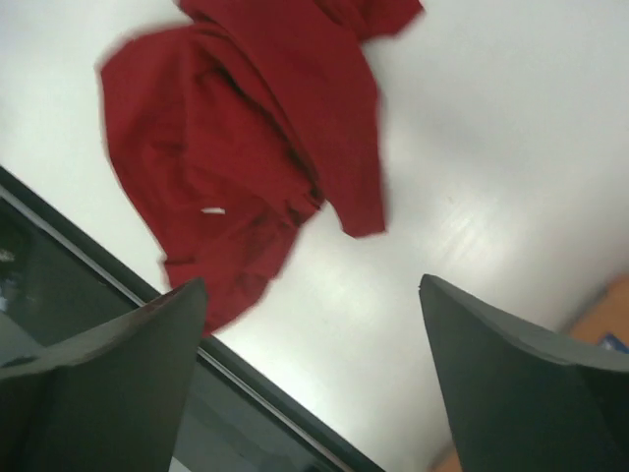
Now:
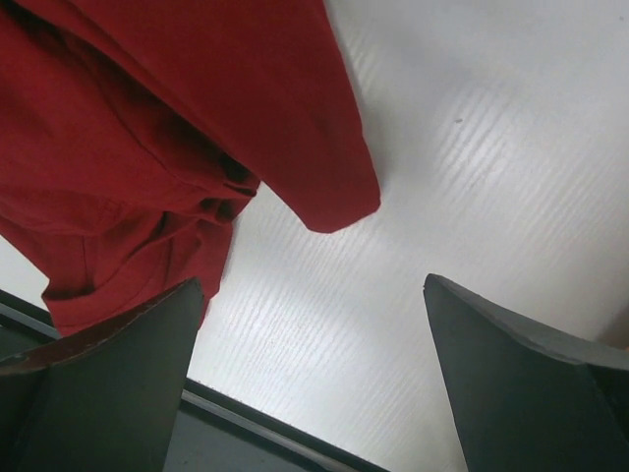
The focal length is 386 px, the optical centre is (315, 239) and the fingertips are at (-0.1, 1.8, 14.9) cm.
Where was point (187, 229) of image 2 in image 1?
[271, 228]
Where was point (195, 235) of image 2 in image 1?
[275, 232]
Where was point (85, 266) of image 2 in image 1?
[194, 244]
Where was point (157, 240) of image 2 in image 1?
[251, 230]
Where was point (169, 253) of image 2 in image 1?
[253, 243]
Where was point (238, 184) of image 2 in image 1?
[313, 199]
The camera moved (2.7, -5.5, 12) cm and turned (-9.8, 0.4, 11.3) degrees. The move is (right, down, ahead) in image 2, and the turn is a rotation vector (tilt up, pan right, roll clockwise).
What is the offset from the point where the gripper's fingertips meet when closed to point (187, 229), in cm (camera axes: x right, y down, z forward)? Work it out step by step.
Match in image 1: (271, 228)
Lens distortion: small
Without the rotation = (271, 228) rotated by (9.8, -0.4, -11.3) degrees = (260, 171)
Parallax in x = 260 - 187 = 73 px
Pixels from centre = 260 - 315 = -55 px
Depth = (focal length × move right - pixels from centre × move ahead) / parallax = (386 × 2.7 - (-55) × 12) / 73 = (1042.2 - (-660)) / 73 = 1702.2 / 73 = 23.3 cm
Right of the camera = (x - centre x) × depth / focal length = (187 - 315) × 23.3 / 386 = -7.7 cm
Down from the camera = (y - centre y) × depth / focal length = (229 - 239) × 23.3 / 386 = -0.6 cm
Offset = (right, down, depth) - fingertips = (-7.7, -0.6, 23.3) - (-0.1, 1.8, 14.9) = (-7.6, -2.4, 8.4) cm
If I closed now, would that point be between the fingertips? no
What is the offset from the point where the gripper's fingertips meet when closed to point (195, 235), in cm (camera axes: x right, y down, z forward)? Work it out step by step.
Match in image 1: (275, 232)
Lens distortion: small
Without the rotation = (275, 232) rotated by (9.8, -0.4, -11.3) degrees = (264, 174)
Parallax in x = 264 - 195 = 69 px
Pixels from centre = 264 - 315 = -51 px
Depth = (focal length × move right - pixels from centre × move ahead) / parallax = (386 × 2.7 - (-51) × 12) / 69 = (1042.2 - (-612)) / 69 = 1654.2 / 69 = 24.0 cm
Right of the camera = (x - centre x) × depth / focal length = (195 - 315) × 24.0 / 386 = -7.5 cm
Down from the camera = (y - centre y) × depth / focal length = (235 - 239) × 24.0 / 386 = -0.2 cm
Offset = (right, down, depth) - fingertips = (-7.5, -0.2, 24.0) - (-0.1, 1.8, 14.9) = (-7.4, -2.0, 9.1) cm
If I closed now, would that point be between the fingertips? no
